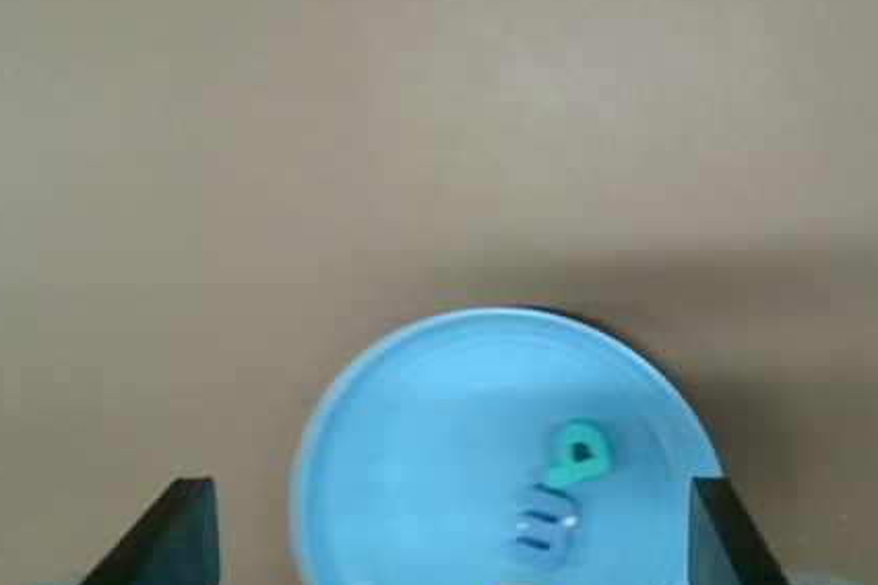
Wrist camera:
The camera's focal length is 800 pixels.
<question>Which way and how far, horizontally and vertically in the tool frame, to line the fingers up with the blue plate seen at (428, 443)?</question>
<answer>It's 2.7 centimeters to the left and 7.5 centimeters down.</answer>
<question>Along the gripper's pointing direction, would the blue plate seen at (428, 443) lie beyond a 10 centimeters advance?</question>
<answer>Yep</answer>
